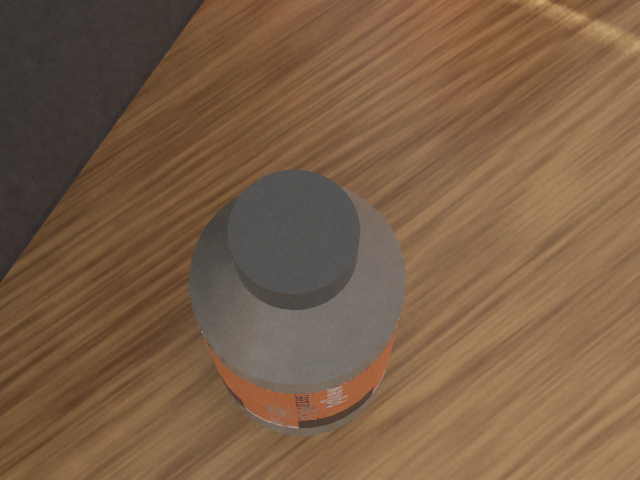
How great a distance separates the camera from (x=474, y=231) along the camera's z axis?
1.158 feet

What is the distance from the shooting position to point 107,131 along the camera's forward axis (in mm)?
362

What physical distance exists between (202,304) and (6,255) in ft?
0.351

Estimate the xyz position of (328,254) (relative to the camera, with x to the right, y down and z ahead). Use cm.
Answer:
(0.2, 0.3, 22.9)

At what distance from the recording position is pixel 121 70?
1.106ft

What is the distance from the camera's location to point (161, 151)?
36.3 centimetres

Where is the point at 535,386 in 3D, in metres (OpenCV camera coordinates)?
(0.070, 0.048, 0.335)

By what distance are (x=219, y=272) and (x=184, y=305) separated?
0.097 m

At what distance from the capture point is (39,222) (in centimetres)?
34.9

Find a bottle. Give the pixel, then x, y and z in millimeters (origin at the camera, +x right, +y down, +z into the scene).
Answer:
(298, 300), at (-5, 14, 231)

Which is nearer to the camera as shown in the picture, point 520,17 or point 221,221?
point 221,221

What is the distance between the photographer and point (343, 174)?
360mm

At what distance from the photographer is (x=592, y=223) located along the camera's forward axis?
1.161ft

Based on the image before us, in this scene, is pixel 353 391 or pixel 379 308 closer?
pixel 379 308

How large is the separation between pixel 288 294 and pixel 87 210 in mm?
150

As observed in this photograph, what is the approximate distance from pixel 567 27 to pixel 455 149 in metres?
0.066

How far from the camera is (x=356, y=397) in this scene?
29.6cm

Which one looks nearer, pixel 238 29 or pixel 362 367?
pixel 362 367
